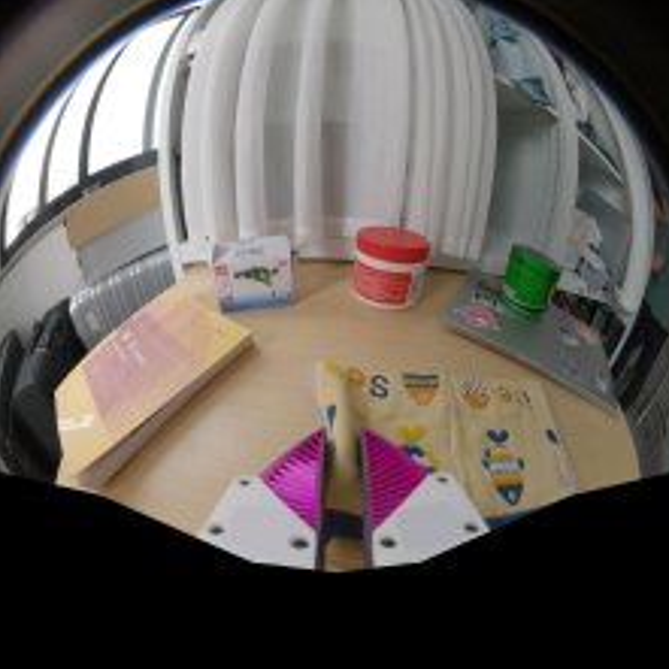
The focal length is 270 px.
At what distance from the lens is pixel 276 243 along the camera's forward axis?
305 mm

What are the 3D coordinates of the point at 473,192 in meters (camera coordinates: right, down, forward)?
(0.207, -0.211, 0.311)

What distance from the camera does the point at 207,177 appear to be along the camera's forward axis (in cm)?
27.6

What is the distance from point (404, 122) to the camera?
26.6 cm

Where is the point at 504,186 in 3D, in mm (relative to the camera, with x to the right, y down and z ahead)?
(480, -420, 542)

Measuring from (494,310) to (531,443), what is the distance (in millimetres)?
206

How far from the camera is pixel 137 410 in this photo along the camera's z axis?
0.172 metres

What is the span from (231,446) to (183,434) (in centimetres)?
4.7

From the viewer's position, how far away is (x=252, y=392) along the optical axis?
0.228 meters

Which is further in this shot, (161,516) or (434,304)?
(434,304)

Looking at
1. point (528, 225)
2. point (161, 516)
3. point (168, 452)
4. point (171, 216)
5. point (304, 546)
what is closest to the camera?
point (304, 546)

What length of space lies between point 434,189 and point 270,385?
324 millimetres

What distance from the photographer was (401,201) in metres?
0.347

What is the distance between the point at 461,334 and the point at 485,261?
216 mm

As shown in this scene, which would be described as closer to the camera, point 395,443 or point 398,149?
point 395,443

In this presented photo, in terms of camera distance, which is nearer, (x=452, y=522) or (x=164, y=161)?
(x=452, y=522)

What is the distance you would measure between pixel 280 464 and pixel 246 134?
0.366 meters

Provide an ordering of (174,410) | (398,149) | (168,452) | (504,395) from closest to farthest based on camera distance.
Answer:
(168,452)
(174,410)
(504,395)
(398,149)

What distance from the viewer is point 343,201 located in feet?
1.196

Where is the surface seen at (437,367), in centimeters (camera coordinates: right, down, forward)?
(10.6, 3.4, 25.8)

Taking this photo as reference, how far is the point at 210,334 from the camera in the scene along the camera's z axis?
0.829 ft

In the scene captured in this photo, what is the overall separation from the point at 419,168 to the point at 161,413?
1.332 ft

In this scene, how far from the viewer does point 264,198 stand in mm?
333
